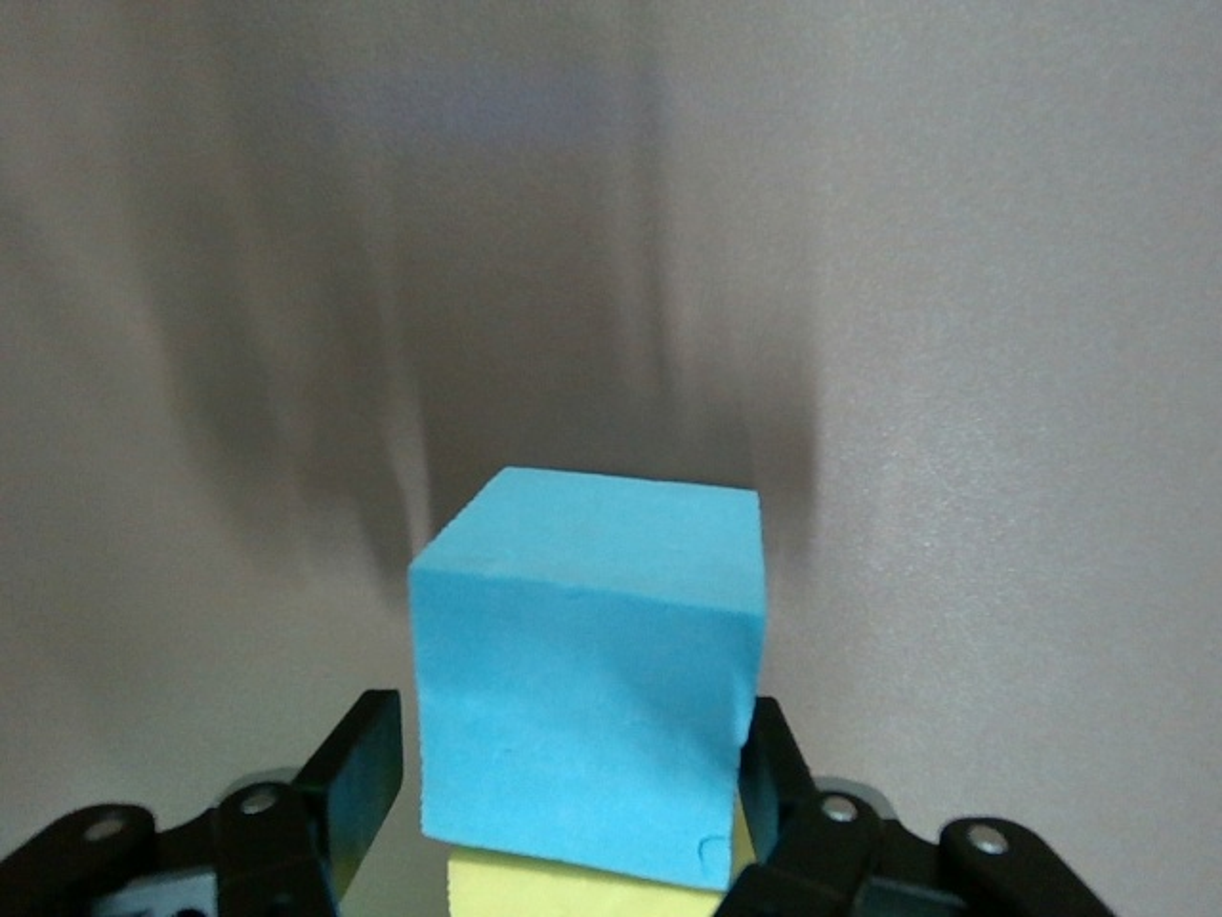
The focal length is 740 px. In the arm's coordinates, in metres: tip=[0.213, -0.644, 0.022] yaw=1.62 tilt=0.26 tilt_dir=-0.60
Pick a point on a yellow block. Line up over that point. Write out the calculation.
Yellow block: pixel (489, 883)
Where the gripper would land: (570, 746)
Gap right in the picture ≈ -0.011 m
Gap up in the picture ≈ -0.010 m
Picture right, in the arm's axes = (cos(yaw), sin(yaw)) = (cos(1.62), sin(1.62)) = (-0.049, 0.999)
Picture up, in the arm's axes = (-sin(yaw), cos(yaw)) = (-0.999, -0.049)
Move = gap right × picture right + gap up × picture up = -0.011 × (-0.049, 0.999) + (-0.010) × (-0.999, -0.049) = (0.011, -0.010) m
Target = tip + move = (0.213, -0.644) + (0.011, -0.010) = (0.224, -0.654) m
Distance to move = √(0.011² + (-0.010)²) = 0.015 m
Lined up to begin with (within 0.02 m)? 0.015 < 0.02, so yes
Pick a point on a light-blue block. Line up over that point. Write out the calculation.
Light-blue block: pixel (587, 606)
Where the gripper would land: (570, 746)
Gap right in the picture ≈ 0.010 m
Gap up in the picture ≈ 0.051 m
Picture right, in the arm's axes = (cos(yaw), sin(yaw)) = (cos(1.62), sin(1.62)) = (-0.049, 0.999)
Picture up, in the arm's axes = (-sin(yaw), cos(yaw)) = (-0.999, -0.049)
Move = gap right × picture right + gap up × picture up = 0.010 × (-0.049, 0.999) + 0.051 × (-0.999, -0.049) = (-0.051, 0.007) m
Target = tip + move = (0.213, -0.644) + (-0.051, 0.007) = (0.162, -0.637) m
Distance to move = √((-0.051)² + 0.007²) = 0.051 m
Lined up to begin with (within 0.02 m)? 0.051 ≥ 0.02, so no
